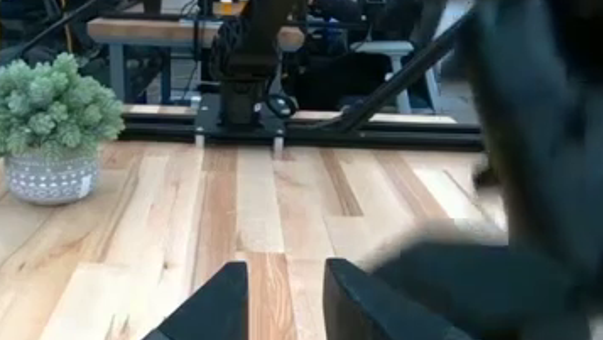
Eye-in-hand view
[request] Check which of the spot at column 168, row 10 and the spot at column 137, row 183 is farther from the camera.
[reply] The spot at column 168, row 10 lies farther out.
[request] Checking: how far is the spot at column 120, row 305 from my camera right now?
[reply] The depth is 39.5 centimetres.
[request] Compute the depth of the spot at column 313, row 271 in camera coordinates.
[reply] It's about 46.6 centimetres away.
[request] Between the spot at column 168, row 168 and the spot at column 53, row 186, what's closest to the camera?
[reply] The nearer one is the spot at column 53, row 186.
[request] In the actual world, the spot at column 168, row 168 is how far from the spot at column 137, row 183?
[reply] My estimate is 5.5 centimetres.
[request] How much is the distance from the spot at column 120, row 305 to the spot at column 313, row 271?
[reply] It comes to 16.2 centimetres.
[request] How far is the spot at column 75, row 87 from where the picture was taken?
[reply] Its depth is about 51.2 centimetres.
